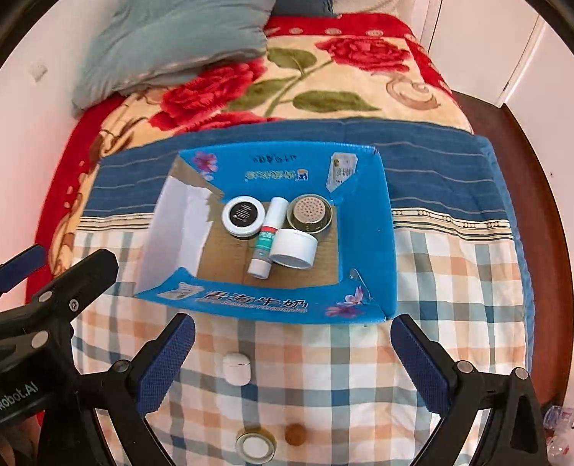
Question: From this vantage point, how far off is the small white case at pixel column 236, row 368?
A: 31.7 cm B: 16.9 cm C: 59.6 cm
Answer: A

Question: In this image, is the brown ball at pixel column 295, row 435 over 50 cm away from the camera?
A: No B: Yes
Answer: A

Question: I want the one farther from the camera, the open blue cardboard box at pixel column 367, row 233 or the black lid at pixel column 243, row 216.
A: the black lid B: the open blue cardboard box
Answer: A

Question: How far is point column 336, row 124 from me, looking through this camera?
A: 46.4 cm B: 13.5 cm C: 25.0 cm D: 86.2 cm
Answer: A

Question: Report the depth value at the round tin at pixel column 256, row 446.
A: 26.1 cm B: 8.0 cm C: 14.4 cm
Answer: A

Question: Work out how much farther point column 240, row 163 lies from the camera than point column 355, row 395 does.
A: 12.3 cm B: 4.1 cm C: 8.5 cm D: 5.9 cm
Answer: C

